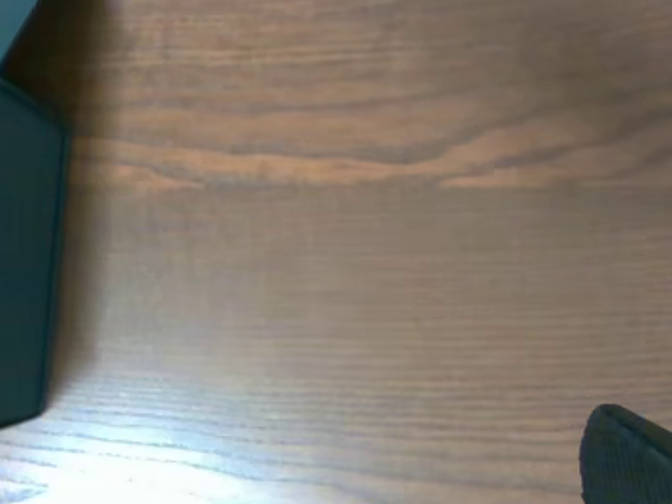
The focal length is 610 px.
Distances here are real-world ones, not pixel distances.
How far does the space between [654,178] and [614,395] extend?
0.394 ft

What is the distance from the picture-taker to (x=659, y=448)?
8.2 centimetres

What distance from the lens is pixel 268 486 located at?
339mm

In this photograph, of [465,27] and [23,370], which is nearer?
[23,370]

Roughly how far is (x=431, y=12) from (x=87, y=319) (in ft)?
0.907

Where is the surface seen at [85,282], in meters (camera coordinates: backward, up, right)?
(-0.357, -0.018, -0.151)

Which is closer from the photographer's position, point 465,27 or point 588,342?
point 588,342

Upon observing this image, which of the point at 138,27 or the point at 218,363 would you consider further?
the point at 138,27

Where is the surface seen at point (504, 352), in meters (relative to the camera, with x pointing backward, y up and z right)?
(-0.343, -0.054, 0.090)

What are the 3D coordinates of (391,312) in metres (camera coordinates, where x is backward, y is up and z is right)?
(-0.348, -0.033, 0.030)

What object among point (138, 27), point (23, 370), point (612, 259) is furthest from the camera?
point (138, 27)

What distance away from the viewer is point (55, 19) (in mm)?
380

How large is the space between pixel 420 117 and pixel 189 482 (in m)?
0.246

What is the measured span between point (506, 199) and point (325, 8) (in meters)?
0.158

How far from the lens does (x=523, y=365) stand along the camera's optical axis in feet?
1.123

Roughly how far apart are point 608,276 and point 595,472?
0.895 feet

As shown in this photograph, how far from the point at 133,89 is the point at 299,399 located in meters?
0.214

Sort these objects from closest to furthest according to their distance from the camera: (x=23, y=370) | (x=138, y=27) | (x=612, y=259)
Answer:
(x=23, y=370), (x=612, y=259), (x=138, y=27)

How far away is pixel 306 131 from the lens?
0.363 m

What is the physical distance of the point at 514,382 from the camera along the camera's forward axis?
0.341m

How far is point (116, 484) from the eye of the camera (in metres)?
0.342

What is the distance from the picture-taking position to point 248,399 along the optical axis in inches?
13.60

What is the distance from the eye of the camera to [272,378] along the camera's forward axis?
1.136ft
